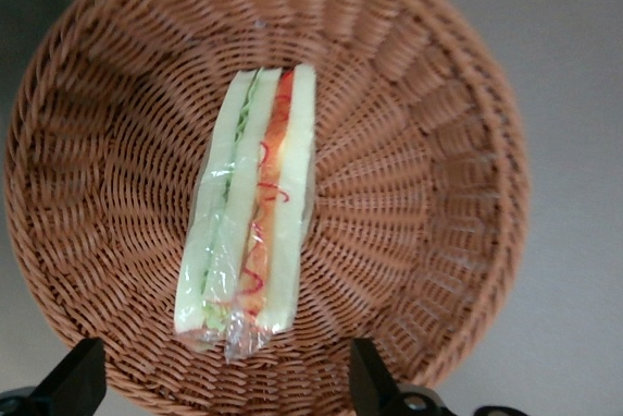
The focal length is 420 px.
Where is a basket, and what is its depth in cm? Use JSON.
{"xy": [438, 222], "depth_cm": 26.4}
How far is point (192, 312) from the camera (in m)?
0.169
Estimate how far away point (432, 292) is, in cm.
26.5
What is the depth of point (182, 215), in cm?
28.2
